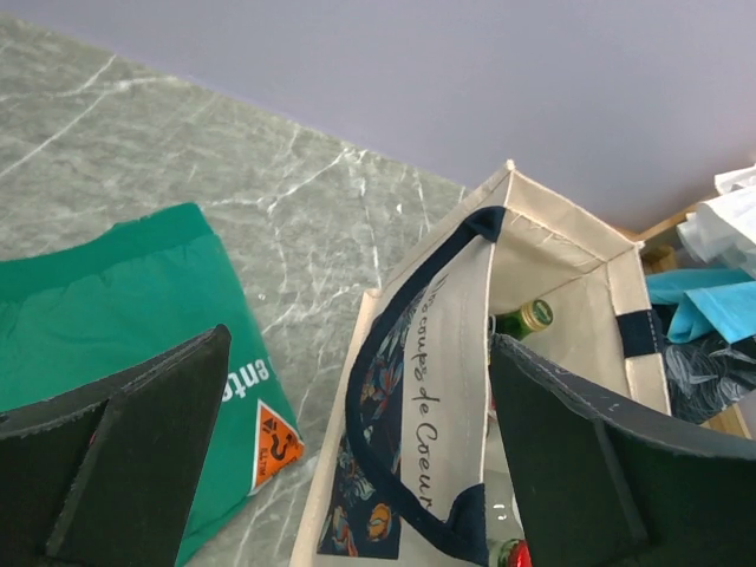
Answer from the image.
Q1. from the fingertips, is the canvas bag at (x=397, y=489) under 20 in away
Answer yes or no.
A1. Yes

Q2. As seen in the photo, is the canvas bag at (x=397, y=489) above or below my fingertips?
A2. In the photo, the canvas bag at (x=397, y=489) is below the fingertips.

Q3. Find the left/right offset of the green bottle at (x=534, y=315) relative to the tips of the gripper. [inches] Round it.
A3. My estimate is 6 in to the right.

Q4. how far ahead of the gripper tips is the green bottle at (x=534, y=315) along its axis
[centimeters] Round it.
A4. About 16 cm along the axis.

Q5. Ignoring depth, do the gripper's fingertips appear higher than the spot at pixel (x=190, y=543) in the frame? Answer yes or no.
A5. Yes.

